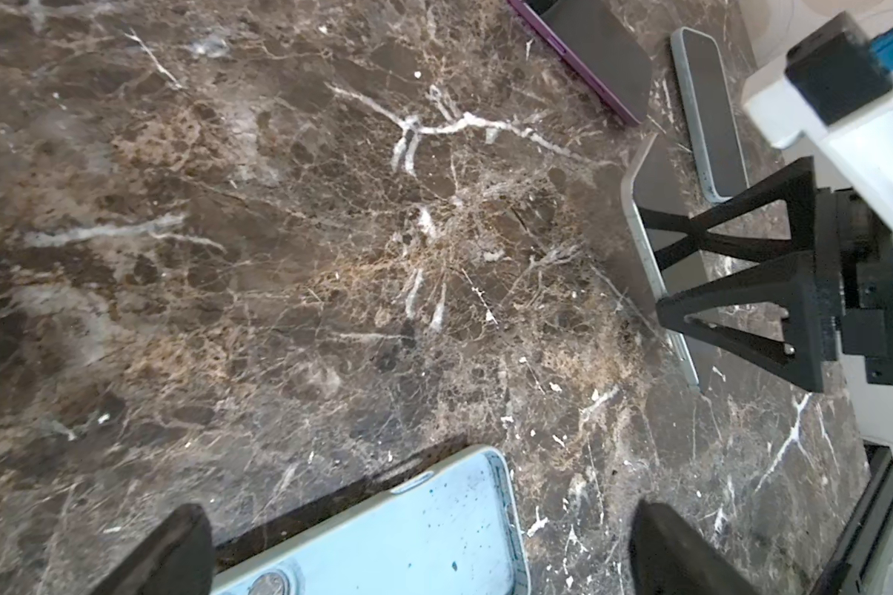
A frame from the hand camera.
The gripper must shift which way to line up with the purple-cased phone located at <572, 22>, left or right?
right

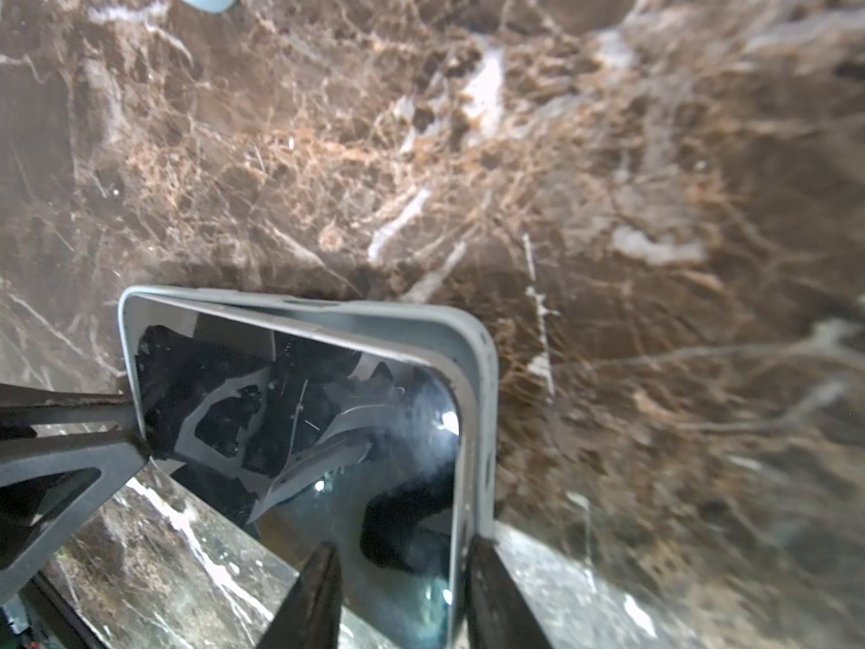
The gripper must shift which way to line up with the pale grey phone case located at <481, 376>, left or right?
right

